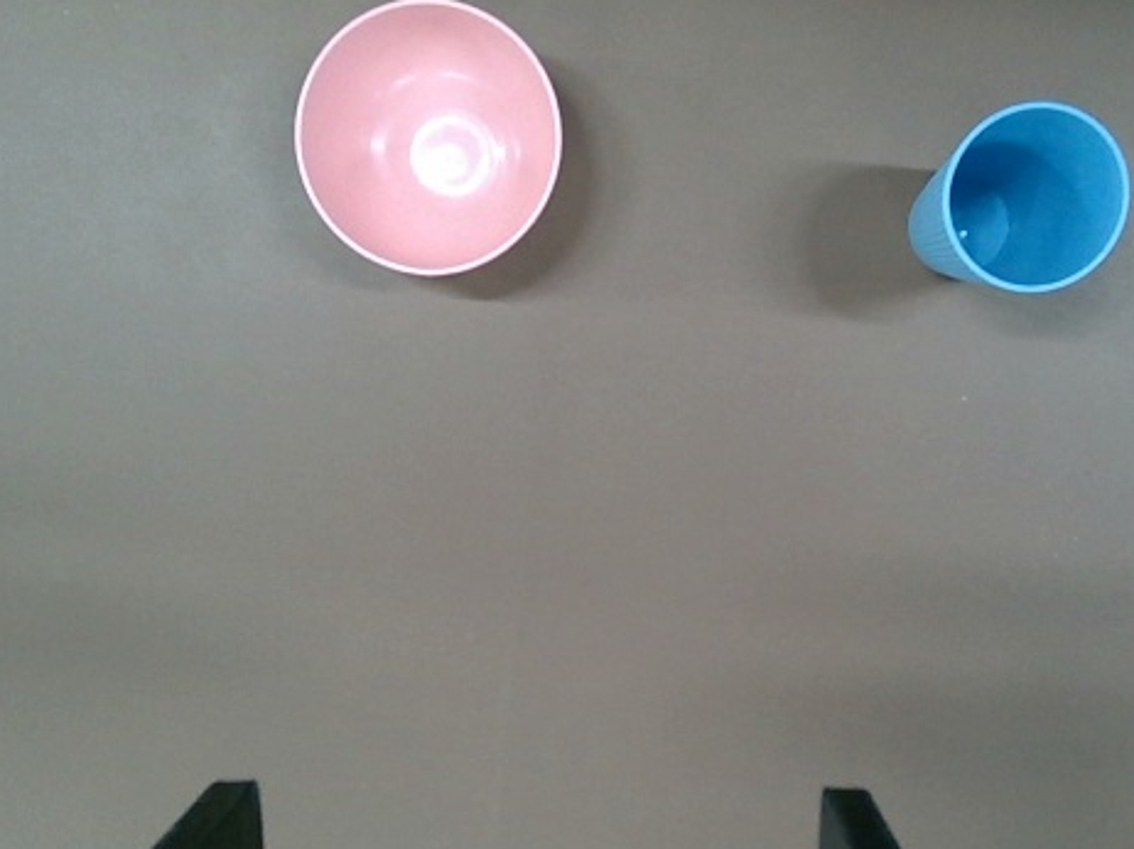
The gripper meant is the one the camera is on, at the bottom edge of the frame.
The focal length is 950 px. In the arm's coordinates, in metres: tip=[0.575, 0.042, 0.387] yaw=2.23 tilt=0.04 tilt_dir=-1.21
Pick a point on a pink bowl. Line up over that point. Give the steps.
Pink bowl: at (428, 126)
Where the gripper would land: (615, 496)
Error right in the image: about -0.098 m
Error up in the image: about 0.207 m
Image right, in the arm's axes = (cos(yaw), sin(yaw)) = (cos(2.23), sin(2.23)) = (-0.612, 0.790)
Image up, in the arm's axes = (-sin(yaw), cos(yaw)) = (-0.790, -0.612)
Move = error right * image right + error up * image up = -0.098 * (-0.612, 0.790) + 0.207 * (-0.790, -0.612) = (-0.104, -0.204) m
New position = tip + move = (0.575, 0.042) + (-0.104, -0.204) = (0.471, -0.162) m
Length of the move = sqrt((-0.104)^2 + (-0.204)^2) = 0.229 m
Lined up before moving (within 0.02 m)? 0.229 >= 0.02, so no
